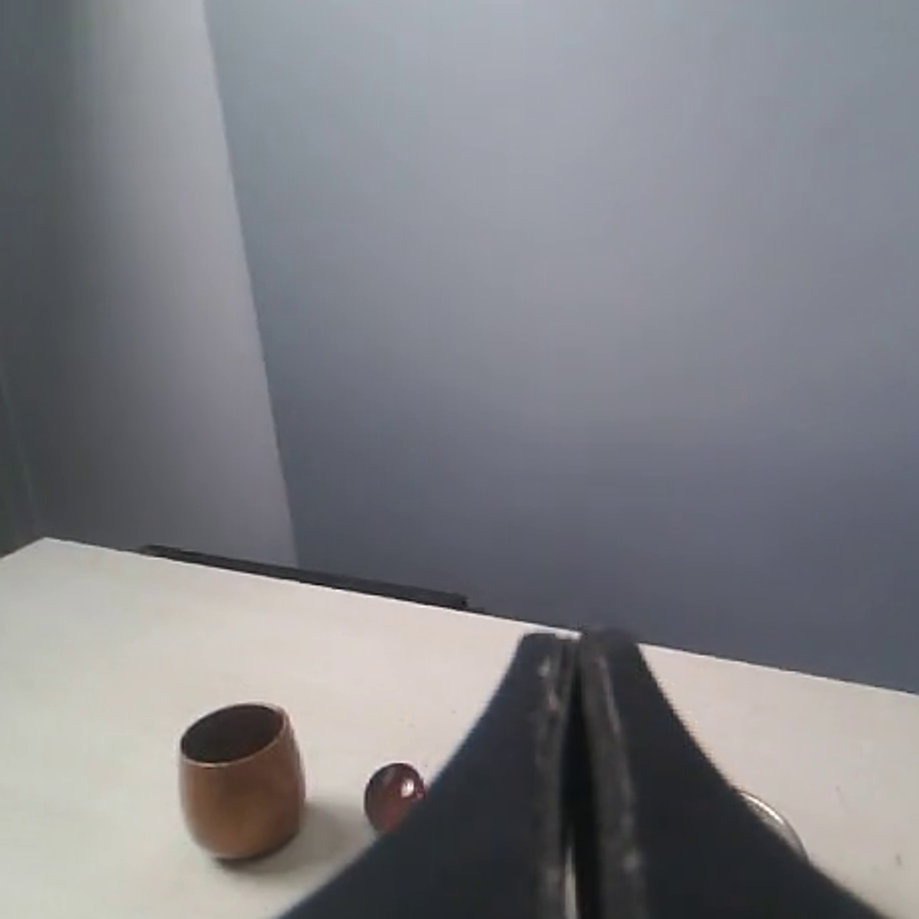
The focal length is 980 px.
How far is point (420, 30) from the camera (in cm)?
106.2
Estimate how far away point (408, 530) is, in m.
1.339
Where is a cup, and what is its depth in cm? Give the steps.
Pixel: (240, 780)
Endpoints: (226, 708), (256, 859)
Apparent span = sqrt((256 - 226)^2 + (859 - 708)^2) = 154 px
Actual span ≈ 9.8 cm
Depth = focal length * actual span / apparent span = 980 * 9.8 / 154 = 62.4 cm
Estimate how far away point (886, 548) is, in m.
1.034
